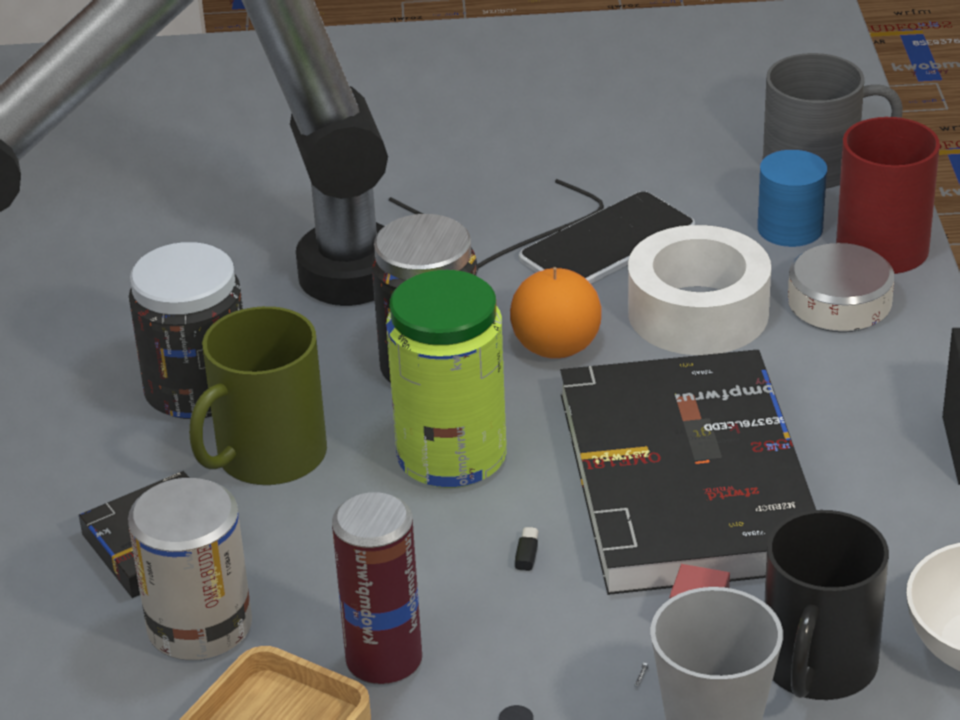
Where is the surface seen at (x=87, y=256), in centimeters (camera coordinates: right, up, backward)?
(-34.0, 9.0, -199.6)

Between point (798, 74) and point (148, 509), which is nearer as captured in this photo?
point (148, 509)

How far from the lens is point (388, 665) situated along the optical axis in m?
1.554

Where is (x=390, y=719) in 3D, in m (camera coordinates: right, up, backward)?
(-0.060, -0.241, -1.544)

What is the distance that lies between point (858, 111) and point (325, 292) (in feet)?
1.628

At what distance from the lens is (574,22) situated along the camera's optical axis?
2.294 meters

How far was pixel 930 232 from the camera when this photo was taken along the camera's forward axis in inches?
76.17

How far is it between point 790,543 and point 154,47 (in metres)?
1.004

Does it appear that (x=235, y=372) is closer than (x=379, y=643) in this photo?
No

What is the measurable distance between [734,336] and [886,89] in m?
0.319

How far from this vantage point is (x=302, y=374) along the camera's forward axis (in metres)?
1.697

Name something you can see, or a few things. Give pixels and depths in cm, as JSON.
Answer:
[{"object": "mug", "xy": [817, 106], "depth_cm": 198.6}, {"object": "can", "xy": [191, 568], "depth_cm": 153.9}]

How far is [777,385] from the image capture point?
181.7 centimetres

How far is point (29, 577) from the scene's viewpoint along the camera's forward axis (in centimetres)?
167.0

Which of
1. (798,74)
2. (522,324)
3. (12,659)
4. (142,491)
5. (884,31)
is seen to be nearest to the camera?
(12,659)

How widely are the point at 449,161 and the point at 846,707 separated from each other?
746 millimetres

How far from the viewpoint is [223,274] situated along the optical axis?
69.34 inches

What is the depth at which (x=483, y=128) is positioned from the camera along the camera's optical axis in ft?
7.021
